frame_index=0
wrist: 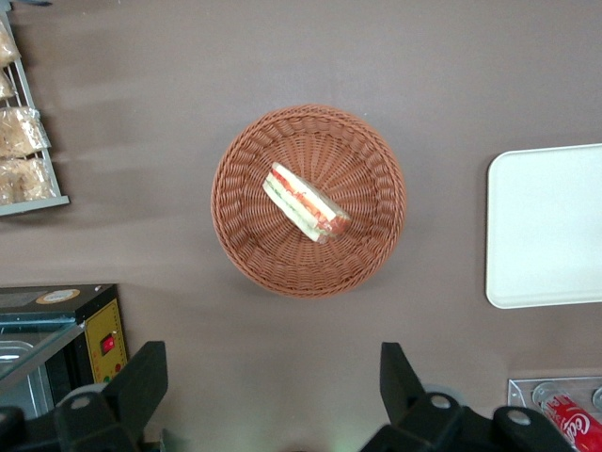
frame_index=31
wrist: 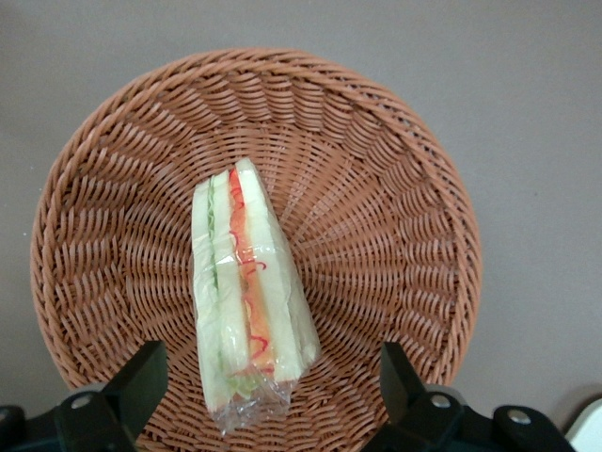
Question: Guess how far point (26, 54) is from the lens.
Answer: ~26.9 centimetres.

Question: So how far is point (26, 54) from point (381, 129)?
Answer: ~26.5 centimetres.

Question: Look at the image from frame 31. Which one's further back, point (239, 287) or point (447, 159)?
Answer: Point (447, 159).

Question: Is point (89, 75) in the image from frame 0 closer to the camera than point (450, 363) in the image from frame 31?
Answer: No.

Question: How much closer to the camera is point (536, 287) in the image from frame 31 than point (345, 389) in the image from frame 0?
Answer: 37.9 centimetres.

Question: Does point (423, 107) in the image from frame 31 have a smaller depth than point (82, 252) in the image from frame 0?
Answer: Yes.

